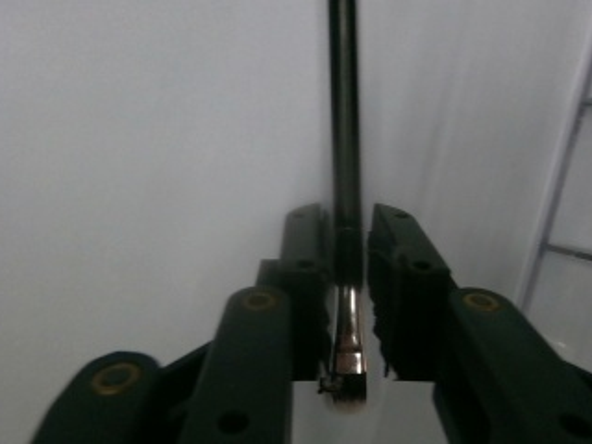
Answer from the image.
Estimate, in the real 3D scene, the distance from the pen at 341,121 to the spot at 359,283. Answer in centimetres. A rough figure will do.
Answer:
Somewhere around 4 cm.
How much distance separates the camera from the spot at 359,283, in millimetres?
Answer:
Maybe 94 mm.
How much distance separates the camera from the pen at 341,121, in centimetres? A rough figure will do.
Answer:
Roughly 10 cm from the viewpoint.
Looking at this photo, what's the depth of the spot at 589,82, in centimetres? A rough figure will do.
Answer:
I'd say 11 cm.
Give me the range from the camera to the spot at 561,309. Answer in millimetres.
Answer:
The spot at 561,309 sits about 116 mm away.
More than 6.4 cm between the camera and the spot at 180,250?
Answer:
Yes.
